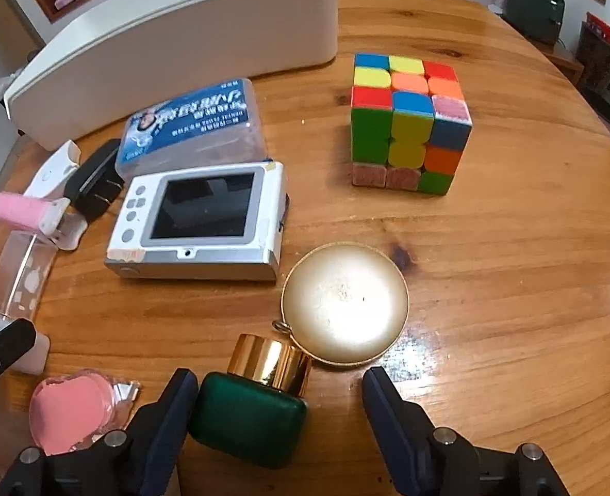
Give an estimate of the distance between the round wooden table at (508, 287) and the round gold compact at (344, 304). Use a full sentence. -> Measured in 3D, the distance from the round wooden table at (508, 287) to the round gold compact at (344, 304) is 0.09 m.
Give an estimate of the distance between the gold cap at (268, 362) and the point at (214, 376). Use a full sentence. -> Measured in 3D, the distance from the gold cap at (268, 362) to the point at (214, 376) is 0.02 m.
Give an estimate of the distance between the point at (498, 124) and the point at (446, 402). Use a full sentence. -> Measured in 3D, the distance from the point at (498, 124) to the point at (446, 402) is 0.19 m.
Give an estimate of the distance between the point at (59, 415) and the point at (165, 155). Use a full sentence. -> Measured in 3D, the distance from the point at (59, 415) to the point at (165, 155) is 0.15 m.
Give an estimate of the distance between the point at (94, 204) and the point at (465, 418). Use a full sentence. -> Measured in 3D, the distance from the point at (94, 204) to the point at (465, 418) is 0.23 m.
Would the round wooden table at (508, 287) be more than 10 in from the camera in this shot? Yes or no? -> no
